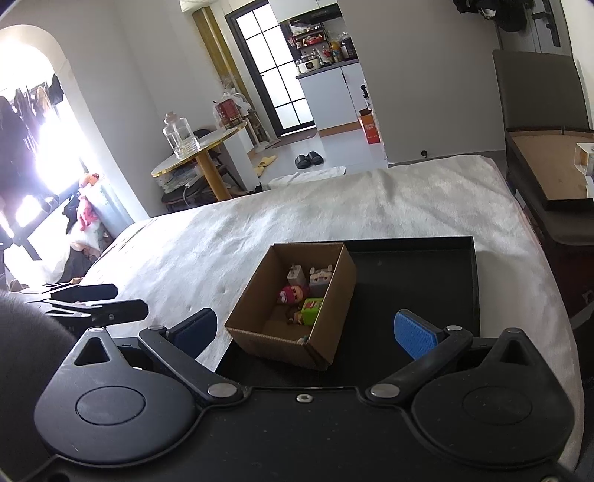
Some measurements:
After a quarter turn to the right, which edge would the black tray at (427, 277) be closer to, the bottom or top?
bottom
If the robot grabbed at the view's centre and missed the black tray at (427, 277), which way should the next attempt move, left or right?
right
